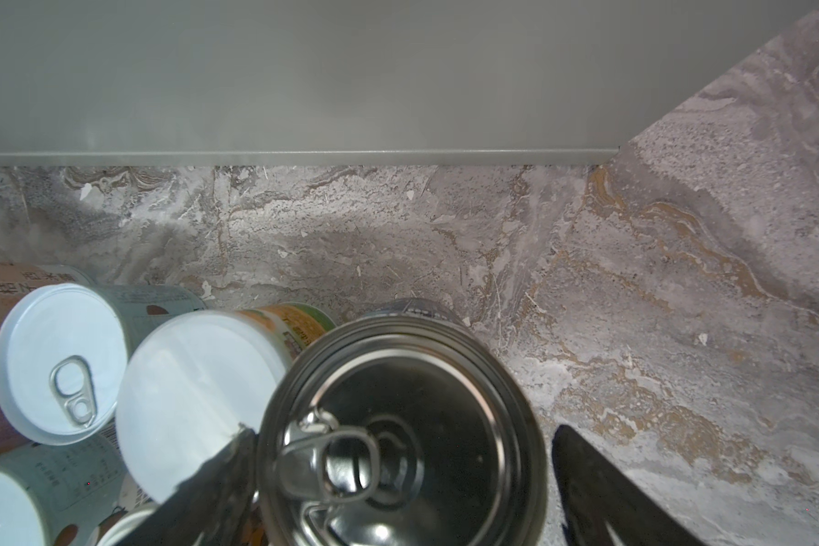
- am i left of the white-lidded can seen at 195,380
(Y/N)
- N
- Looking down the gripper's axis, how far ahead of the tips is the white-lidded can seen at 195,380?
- 1.1 in
